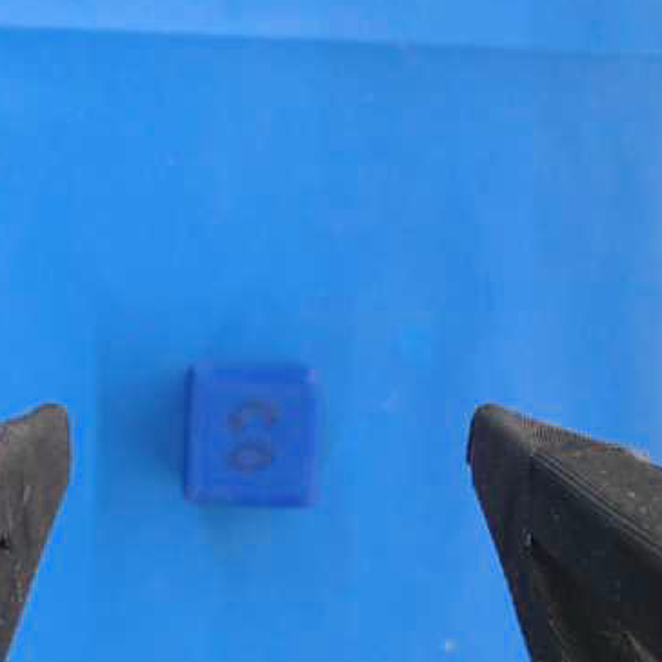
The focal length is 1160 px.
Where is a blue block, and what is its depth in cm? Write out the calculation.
Position in the image: (250, 431)
Edge pixels: (250, 362), (250, 506)
Span in pixels = 506 - 362 = 144 px
Physical span ≈ 4.0 cm
Distance from the camera = focal length * physical span / span in pixels = 1160 * 4.0 / 144 = 32.2 cm
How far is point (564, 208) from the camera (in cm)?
36.4
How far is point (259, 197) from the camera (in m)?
0.362
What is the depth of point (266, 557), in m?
0.363
